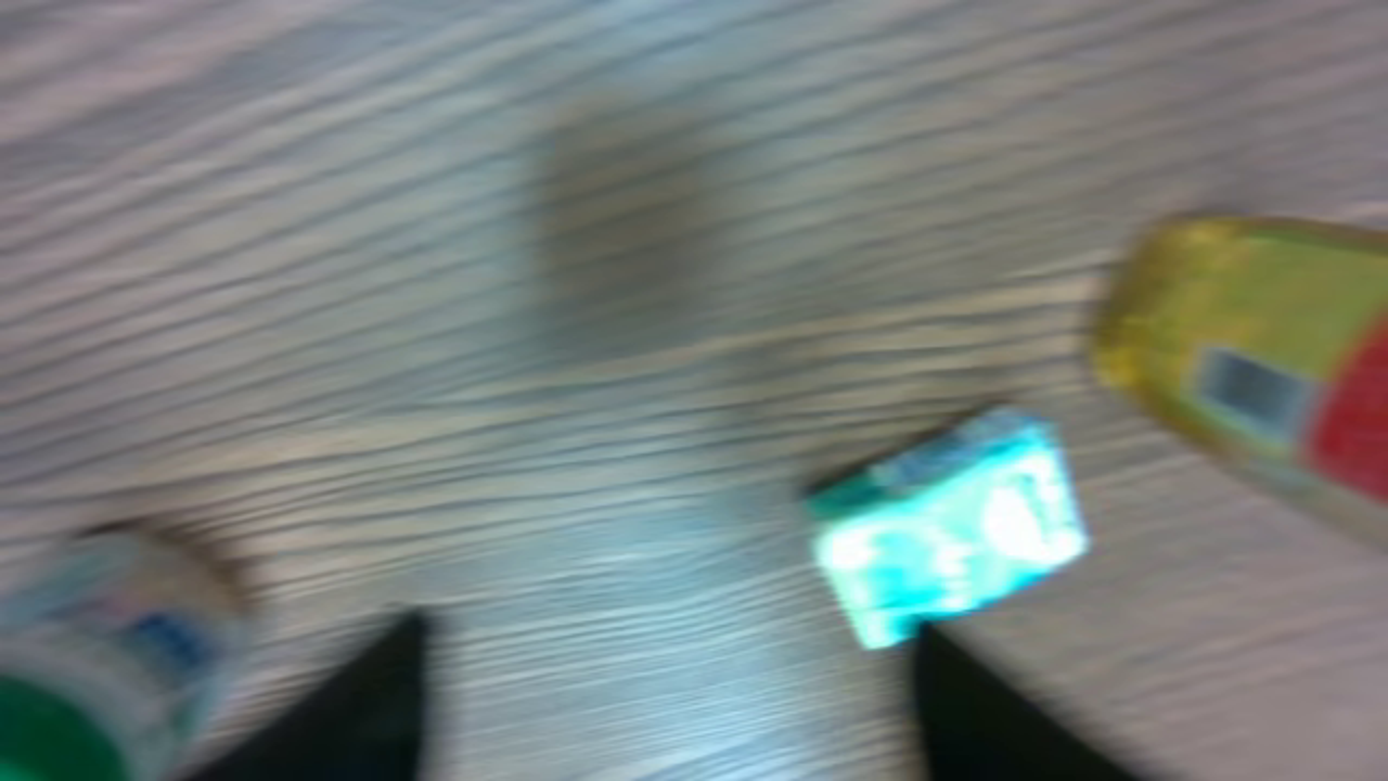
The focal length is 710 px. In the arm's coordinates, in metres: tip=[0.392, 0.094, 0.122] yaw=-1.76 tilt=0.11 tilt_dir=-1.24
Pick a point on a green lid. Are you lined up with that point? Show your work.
Green lid: pixel (55, 745)
Going straight down, the gripper lands at: (648, 351)
Offset right in the image ≈ -0.136 m
Offset up in the image ≈ -0.066 m
Image right, in the arm's axes = (cos(yaw), sin(yaw)) = (cos(-1.76), sin(-1.76)) = (-0.188, -0.982)
Image up, in the arm's axes = (-sin(yaw), cos(yaw)) = (0.982, -0.188)
Move = offset right × image right + offset up × image up = -0.136 × (-0.188, -0.982) + (-0.066) × (0.982, -0.188) = (-0.039, 0.146) m
New position = tip + move = (0.392, 0.094) + (-0.039, 0.146) = (0.353, 0.240) m
Distance to move = √((-0.039)² + 0.146²) = 0.151 m
Lined up (within 0.02 m)? 0.151 ≥ 0.02, so no
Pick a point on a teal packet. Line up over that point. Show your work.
Teal packet: pixel (950, 523)
Going straight down, the gripper lands at: (648, 351)
Offset right in the image ≈ 0.087 m
Offset up in the image ≈ -0.044 m
Image right, in the arm's axes = (cos(yaw), sin(yaw)) = (cos(-1.76), sin(-1.76)) = (-0.188, -0.982)
Image up, in the arm's axes = (-sin(yaw), cos(yaw)) = (0.982, -0.188)
Move = offset right × image right + offset up × image up = 0.087 × (-0.188, -0.982) + (-0.044) × (0.982, -0.188) = (-0.060, -0.077) m
New position = tip + move = (0.392, 0.094) + (-0.060, -0.077) = (0.332, 0.017) m
Distance to move = √((-0.060)² + (-0.077)²) = 0.098 m
Lined up before moving (within 0.02 m)? 0.098 ≥ 0.02, so no
